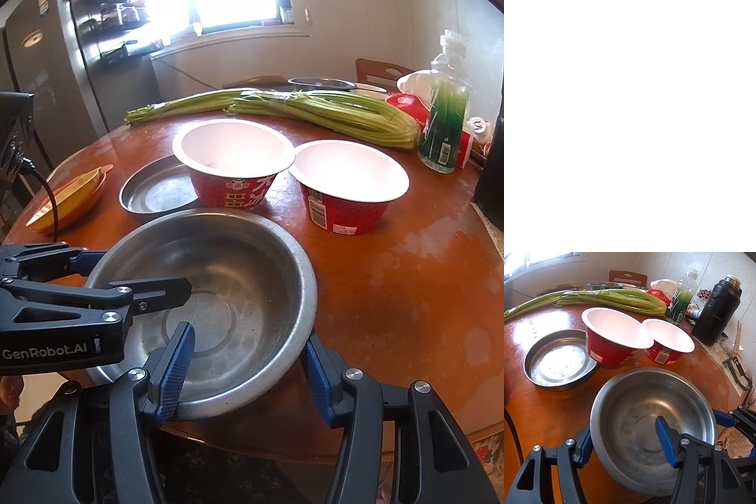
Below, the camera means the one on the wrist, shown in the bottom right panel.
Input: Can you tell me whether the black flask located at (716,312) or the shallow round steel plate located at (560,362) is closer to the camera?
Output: shallow round steel plate
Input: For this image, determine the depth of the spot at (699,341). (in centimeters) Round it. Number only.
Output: 35
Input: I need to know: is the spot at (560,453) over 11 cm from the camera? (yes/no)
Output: no
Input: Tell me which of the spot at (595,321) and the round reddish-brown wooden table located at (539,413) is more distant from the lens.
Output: spot at (595,321)
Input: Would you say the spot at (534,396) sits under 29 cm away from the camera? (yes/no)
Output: yes
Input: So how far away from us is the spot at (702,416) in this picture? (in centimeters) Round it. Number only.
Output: 13
